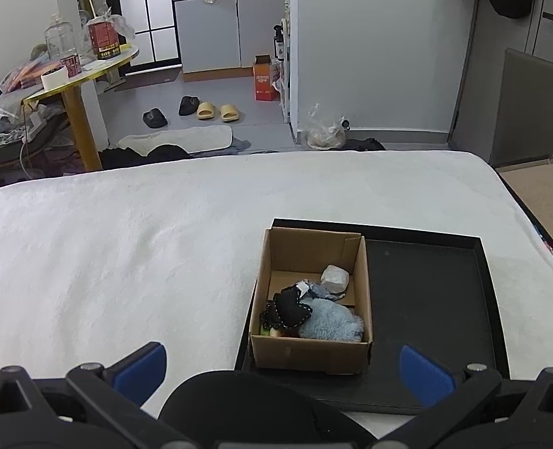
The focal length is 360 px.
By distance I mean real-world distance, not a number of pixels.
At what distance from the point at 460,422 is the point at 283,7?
278.4cm

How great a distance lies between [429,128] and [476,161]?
1057 mm

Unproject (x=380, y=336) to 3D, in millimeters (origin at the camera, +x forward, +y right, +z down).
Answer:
(507, 156, 166)

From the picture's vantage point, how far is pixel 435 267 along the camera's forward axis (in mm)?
602

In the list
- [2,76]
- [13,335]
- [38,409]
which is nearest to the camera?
[38,409]

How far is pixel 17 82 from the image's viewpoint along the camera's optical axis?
0.916 m

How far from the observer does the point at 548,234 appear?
64.2 centimetres

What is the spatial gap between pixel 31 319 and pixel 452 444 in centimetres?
70.2

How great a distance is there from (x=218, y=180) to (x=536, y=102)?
0.966m

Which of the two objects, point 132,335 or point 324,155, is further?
point 324,155

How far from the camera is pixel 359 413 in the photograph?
1.375ft

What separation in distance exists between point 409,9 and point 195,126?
1329 millimetres

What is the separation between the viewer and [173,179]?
2.805 feet

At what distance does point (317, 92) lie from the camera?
1692 mm

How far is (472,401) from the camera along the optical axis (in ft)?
0.227

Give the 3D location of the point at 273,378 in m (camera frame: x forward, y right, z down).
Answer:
(0.458, -0.005, 0.208)

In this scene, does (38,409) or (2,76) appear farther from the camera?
(2,76)

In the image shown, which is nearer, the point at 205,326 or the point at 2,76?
the point at 205,326

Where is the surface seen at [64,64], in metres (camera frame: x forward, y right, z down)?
(0.881, -0.637, -0.503)

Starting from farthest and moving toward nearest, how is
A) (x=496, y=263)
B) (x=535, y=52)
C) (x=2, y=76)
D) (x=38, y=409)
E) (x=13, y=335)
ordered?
(x=2, y=76) > (x=535, y=52) > (x=496, y=263) > (x=13, y=335) > (x=38, y=409)

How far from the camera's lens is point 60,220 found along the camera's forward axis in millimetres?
758

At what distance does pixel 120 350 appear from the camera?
0.500 metres

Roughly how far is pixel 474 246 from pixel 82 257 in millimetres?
779
